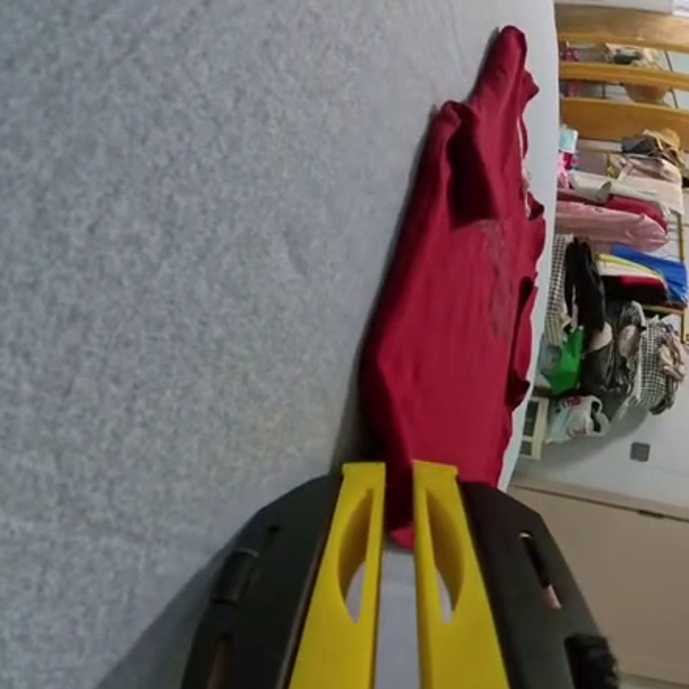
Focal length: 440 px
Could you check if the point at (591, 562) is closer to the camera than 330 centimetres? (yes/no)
Yes
